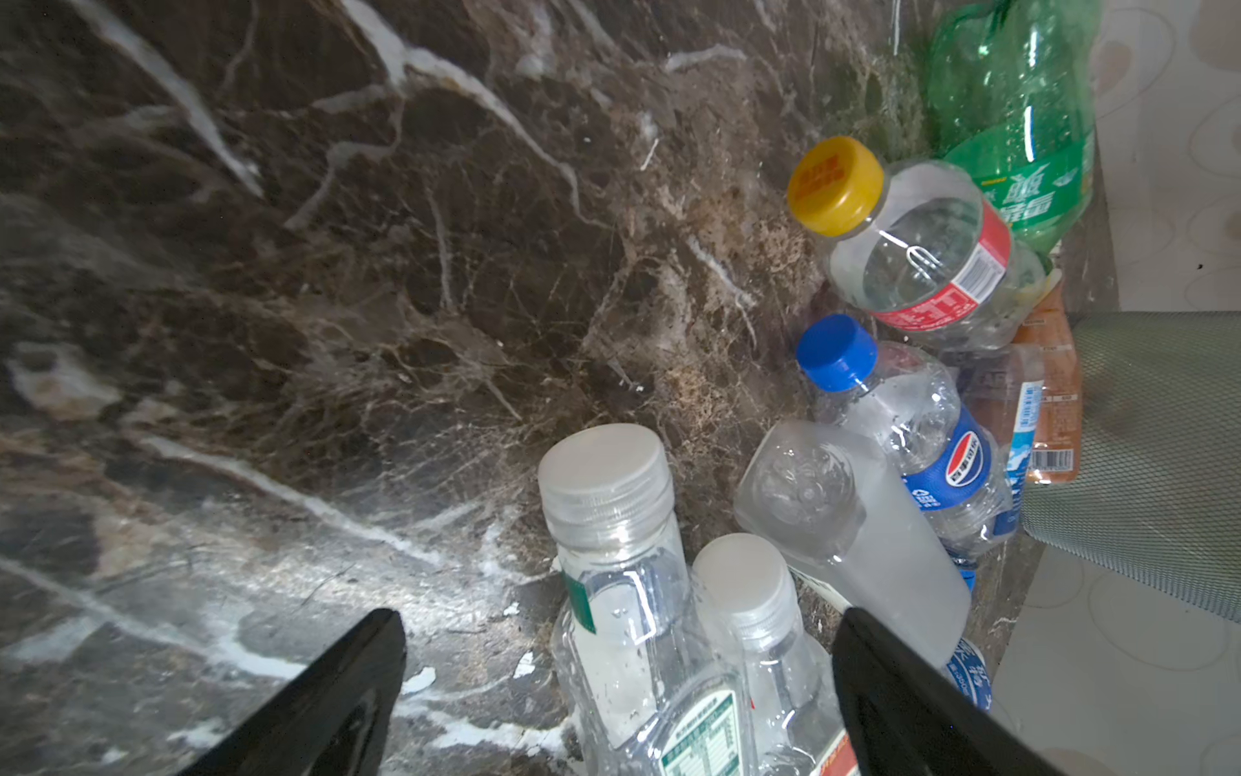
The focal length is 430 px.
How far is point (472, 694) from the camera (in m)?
0.158
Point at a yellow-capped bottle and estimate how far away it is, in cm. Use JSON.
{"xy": [928, 262], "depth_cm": 17.3}
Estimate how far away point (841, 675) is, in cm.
9.2
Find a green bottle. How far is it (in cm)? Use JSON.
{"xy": [1010, 101], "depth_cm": 20.3}
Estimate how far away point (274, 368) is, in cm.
11.1
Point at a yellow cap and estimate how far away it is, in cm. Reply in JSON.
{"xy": [837, 176], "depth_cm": 15.4}
